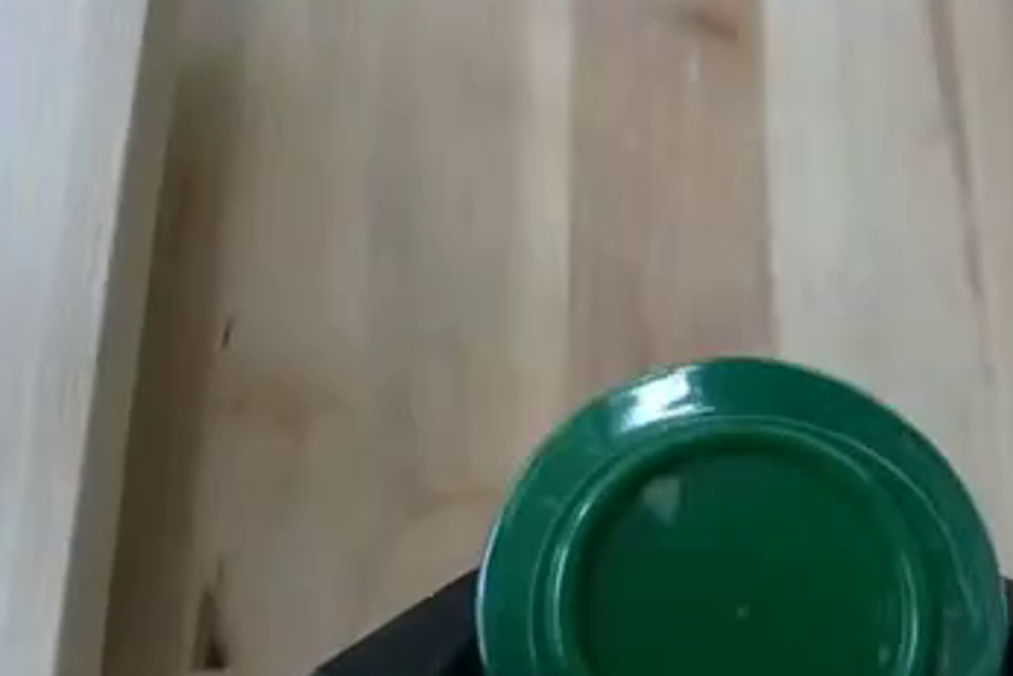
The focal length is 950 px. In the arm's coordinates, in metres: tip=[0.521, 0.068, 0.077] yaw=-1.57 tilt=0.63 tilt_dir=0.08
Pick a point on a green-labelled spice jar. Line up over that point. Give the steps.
Green-labelled spice jar: at (742, 598)
Going straight down, the gripper lands at: (714, 595)
Error right in the picture ≈ 0.002 m
Error up in the picture ≈ -0.004 m
Picture right, in the arm's axes = (cos(yaw), sin(yaw)) = (cos(-1.57), sin(-1.57)) = (0.001, -1.000)
Picture up, in the arm's axes = (-sin(yaw), cos(yaw)) = (1.000, 0.001)
Move = error right · picture right + error up · picture up = 0.002 · (0.001, -1.000) + (-0.004) · (1.000, 0.001) = (-0.004, -0.002) m
New position = tip + move = (0.521, 0.068) + (-0.004, -0.002) = (0.517, 0.066) m
Distance to move = √((-0.004)² + (-0.002)²) = 0.004 m
Lined up before the move (within 0.02 m)? 0.004 < 0.02, so yes
